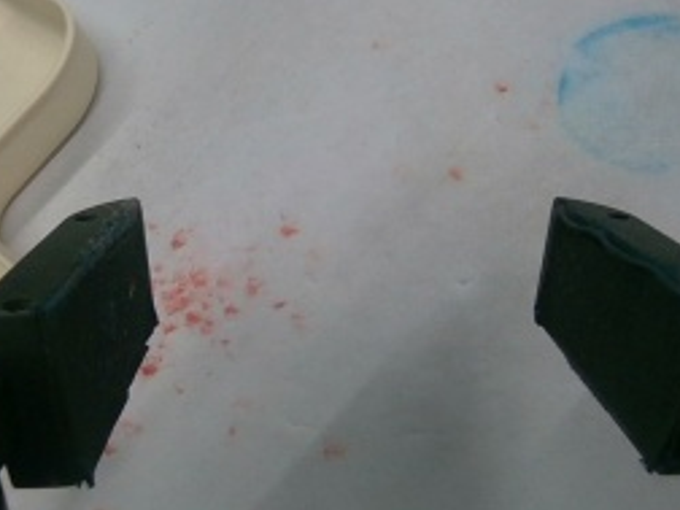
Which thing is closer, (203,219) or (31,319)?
(31,319)

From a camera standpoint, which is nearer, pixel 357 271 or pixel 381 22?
pixel 357 271

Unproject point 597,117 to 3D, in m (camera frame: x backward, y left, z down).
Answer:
(-0.150, -0.064, -0.034)

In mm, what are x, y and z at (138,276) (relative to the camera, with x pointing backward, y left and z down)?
(-103, 36, 4)

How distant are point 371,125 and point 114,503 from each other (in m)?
0.117

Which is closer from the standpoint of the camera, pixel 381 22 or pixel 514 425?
pixel 514 425

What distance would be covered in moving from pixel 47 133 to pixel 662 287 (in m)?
0.176

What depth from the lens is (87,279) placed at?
8.2 cm

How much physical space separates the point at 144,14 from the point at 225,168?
84mm

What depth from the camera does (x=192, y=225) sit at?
0.164 meters

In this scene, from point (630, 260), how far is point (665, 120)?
0.078 meters

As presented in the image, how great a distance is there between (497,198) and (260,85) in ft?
0.272

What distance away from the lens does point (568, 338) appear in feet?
0.332

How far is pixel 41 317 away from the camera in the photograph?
70mm

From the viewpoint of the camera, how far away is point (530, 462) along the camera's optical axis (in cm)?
11.8

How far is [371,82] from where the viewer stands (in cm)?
17.2

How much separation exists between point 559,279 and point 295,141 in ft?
0.301

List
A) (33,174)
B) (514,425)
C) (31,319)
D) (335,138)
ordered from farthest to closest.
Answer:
(33,174) > (335,138) > (514,425) > (31,319)

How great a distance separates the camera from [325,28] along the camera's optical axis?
0.612ft

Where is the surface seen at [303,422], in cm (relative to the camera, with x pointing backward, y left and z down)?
(-13.2, 0.8, 3.8)

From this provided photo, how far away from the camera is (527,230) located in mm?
141

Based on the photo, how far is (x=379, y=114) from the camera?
0.546 feet

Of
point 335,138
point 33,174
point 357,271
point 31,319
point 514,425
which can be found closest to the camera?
point 31,319
